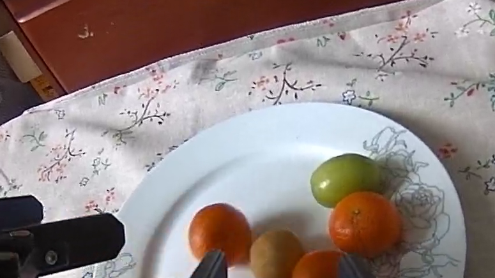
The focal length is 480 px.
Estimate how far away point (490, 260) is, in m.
0.204
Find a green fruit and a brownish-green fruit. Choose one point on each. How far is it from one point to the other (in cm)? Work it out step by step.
Green fruit: pixel (348, 174), depth ≈ 23.6 cm
Brownish-green fruit: pixel (277, 252), depth ≈ 22.3 cm
Difference across the image ≈ 5.1 cm
Depth difference = 23.6 - 22.3 = 1.3 cm
Straight-line distance = sqrt(difference across the image^2 + depth difference^2) = sqrt(5.1^2 + 1.3^2) = 5.3 cm
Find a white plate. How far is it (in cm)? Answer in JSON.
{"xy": [255, 162], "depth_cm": 29.3}
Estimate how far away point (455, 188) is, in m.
0.223
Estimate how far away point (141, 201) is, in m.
0.293
